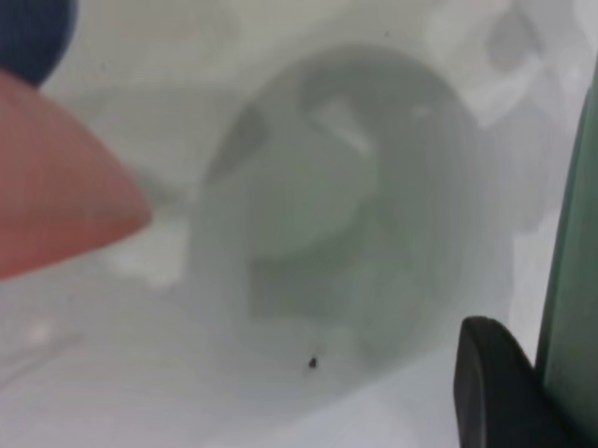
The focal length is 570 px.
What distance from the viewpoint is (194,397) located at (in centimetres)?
21.5

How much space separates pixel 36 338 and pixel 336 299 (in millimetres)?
115

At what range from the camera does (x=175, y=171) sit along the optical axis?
21.2 cm

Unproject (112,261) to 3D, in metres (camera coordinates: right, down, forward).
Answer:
(-0.068, 0.011, 0.202)

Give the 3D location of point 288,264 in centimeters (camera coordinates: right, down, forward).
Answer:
(-0.7, 1.4, 23.2)

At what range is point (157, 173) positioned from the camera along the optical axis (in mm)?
209

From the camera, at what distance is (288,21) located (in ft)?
0.761

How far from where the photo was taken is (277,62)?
0.230 meters

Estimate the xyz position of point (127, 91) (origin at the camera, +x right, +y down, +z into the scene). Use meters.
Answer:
(-0.063, -0.049, 0.203)

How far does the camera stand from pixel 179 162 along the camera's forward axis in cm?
21.2

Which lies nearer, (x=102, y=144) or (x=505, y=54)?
(x=102, y=144)

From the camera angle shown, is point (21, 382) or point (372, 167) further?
point (372, 167)

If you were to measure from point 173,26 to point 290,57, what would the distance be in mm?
47

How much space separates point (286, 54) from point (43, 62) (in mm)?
90

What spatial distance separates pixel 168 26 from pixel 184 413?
5.62 inches

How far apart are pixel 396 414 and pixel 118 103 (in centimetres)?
17.5

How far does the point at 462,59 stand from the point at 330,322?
13.9 centimetres

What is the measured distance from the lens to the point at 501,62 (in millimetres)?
283

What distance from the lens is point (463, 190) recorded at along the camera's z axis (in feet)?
0.897

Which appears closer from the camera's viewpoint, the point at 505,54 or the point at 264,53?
the point at 264,53

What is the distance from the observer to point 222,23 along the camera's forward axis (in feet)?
0.723
